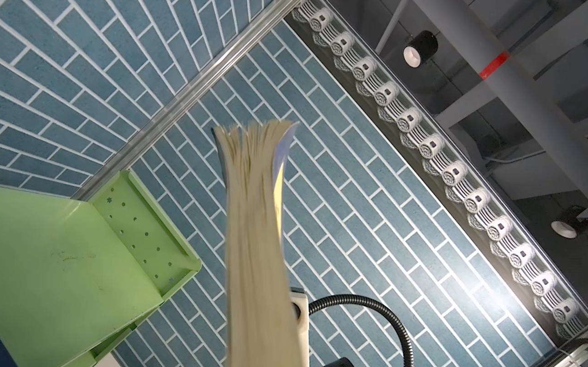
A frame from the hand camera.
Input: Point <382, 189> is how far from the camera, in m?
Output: 0.790 m.
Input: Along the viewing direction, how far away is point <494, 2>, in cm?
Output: The depth is 263.0 cm.
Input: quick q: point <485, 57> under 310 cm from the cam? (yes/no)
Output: Yes.
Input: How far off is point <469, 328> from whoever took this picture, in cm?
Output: Around 76.3 cm.
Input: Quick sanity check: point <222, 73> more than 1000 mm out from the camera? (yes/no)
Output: No.
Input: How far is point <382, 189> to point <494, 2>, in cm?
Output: 246.6 cm or so.
